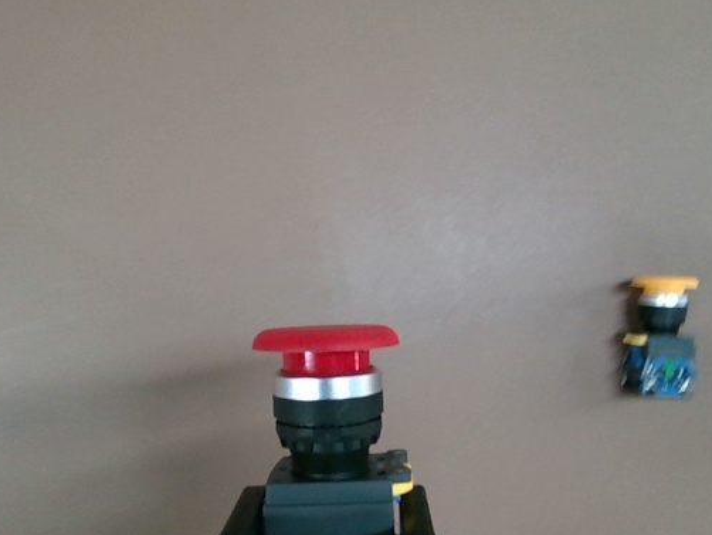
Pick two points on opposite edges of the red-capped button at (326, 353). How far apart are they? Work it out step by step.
Actual size ≈ 1.3 cm
Edge pixels: (326, 325), (326, 376)
Size in pixels = 376 − 325 = 51 px
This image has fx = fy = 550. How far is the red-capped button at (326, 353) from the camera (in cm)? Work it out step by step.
Depth = focal length × actual size ÷ size in pixels = 550 × 1.3 ÷ 51 = 14.0 cm
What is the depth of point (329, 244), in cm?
35.3
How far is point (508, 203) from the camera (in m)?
0.362
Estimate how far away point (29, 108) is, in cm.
33.8
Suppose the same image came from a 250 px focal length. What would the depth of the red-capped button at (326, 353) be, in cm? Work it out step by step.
Depth = focal length × actual size ÷ size in pixels = 250 × 1.3 ÷ 51 = 6.4 cm
